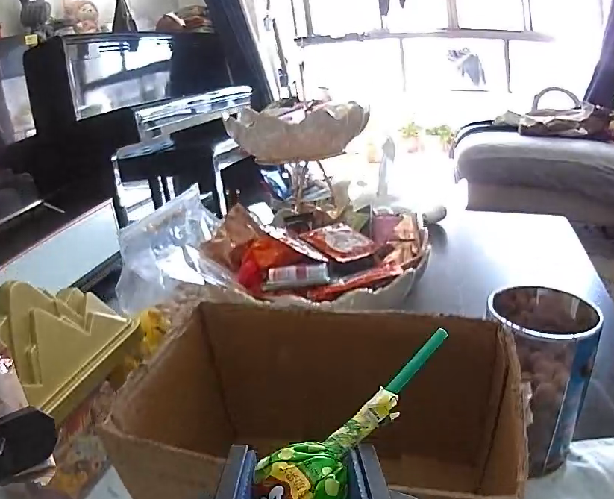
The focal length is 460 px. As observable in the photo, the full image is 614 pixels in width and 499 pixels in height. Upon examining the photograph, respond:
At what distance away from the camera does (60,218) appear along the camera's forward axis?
60.16 inches

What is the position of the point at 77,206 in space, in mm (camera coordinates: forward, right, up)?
(1615, -875, 193)

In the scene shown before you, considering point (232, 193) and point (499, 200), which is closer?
point (499, 200)

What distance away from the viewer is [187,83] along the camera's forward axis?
2.455 meters

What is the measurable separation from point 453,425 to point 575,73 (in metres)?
3.856

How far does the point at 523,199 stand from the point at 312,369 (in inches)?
64.59

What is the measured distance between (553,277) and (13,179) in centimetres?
185.2

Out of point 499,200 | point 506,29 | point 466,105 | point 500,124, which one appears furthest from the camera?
point 466,105

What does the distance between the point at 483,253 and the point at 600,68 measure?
2.100m

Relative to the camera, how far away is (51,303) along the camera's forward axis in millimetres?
373

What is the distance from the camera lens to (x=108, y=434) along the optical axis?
0.223 metres

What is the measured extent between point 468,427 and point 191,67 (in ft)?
8.464

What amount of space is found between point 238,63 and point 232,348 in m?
2.563

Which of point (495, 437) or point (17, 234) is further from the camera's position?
point (17, 234)

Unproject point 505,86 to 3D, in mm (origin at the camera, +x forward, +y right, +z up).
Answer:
(3669, 1735, 1512)

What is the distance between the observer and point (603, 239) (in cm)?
174.8

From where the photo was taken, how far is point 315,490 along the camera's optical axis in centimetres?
9.9

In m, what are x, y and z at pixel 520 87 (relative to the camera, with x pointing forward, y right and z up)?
(3.600, 1.852, 1.503)

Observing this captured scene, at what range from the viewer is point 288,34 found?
12.748ft

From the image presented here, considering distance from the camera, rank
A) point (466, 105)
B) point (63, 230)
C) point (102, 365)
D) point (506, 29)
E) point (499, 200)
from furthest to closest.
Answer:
1. point (466, 105)
2. point (506, 29)
3. point (499, 200)
4. point (63, 230)
5. point (102, 365)

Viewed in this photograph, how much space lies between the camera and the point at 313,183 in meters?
0.963

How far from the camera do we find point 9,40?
1456 millimetres

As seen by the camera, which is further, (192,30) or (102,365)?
(192,30)
